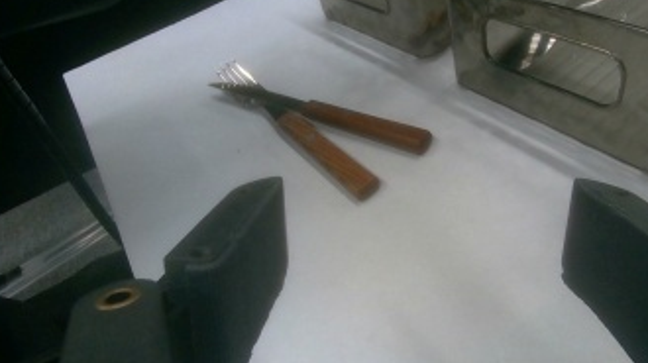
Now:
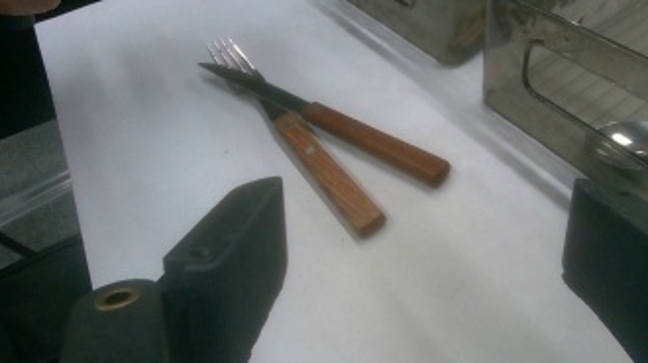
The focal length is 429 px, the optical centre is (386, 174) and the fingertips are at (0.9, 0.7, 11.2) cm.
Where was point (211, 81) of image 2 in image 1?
[220, 98]
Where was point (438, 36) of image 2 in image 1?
[413, 34]
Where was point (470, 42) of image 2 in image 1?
[442, 36]
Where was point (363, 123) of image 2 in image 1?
[354, 111]
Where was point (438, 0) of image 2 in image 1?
[409, 3]
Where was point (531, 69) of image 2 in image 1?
[490, 42]
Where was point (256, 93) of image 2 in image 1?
[260, 99]
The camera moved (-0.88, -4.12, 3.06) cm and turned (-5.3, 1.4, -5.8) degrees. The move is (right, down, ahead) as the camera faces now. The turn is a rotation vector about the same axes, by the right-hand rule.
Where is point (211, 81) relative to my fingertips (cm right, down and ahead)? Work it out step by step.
Match in image 1: (220, 98)
Lens distortion: small
With the camera's turn undone = (220, 98) rotated by (5.3, -1.4, 5.8) degrees = (215, 38)
Disparity in y = 38 − 81 = -43 px
Pixels from centre = 38 − 174 = -136 px
Depth = (focal length × move down − pixels from centre × move ahead) / disparity = (429 × (-4.12) − (-136) × 3.06) / (-43) = (-1767.48 − (-416.16)) / (-43) = -1351.32 / (-43) = 31.4 cm
Right of the camera = (x − centre x) × depth / focal length = (211 − 386) × 31.4 / 429 = -12.8 cm
Down from the camera = (y − centre y) × depth / focal length = (81 − 174) × 31.4 / 429 = -6.8 cm
Offset = (right, down, depth) − fingertips = (-12.8, -6.8, 31.4) − (0.9, 0.7, 11.2) = (-13.7, -7.5, 20.2) cm
Would closing now pinch that exact spot? no
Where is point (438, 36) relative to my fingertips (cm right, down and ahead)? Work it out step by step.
Match in image 1: (413, 34)
Lens distortion: small
With the camera's turn undone = (413, 34) rotated by (5.3, -1.4, 5.8) degrees = (420, -8)
Disparity in y = -8 − 36 = -44 px
Pixels from centre = -8 − 174 = -182 px
Depth = (focal length × move down − pixels from centre × move ahead) / disparity = (429 × (-4.12) − (-182) × 3.06) / (-44) = (-1767.48 − (-556.92)) / (-44) = -1210.56 / (-44) = 27.5 cm
Right of the camera = (x − centre x) × depth / focal length = (438 − 386) × 27.5 / 429 = 3.3 cm
Down from the camera = (y − centre y) × depth / focal length = (36 − 174) × 27.5 / 429 = -8.8 cm
Offset = (right, down, depth) − fingertips = (3.3, -8.8, 27.5) − (0.9, 0.7, 11.2) = (2.4, -9.5, 16.3) cm
Would closing now pinch that exact spot? no
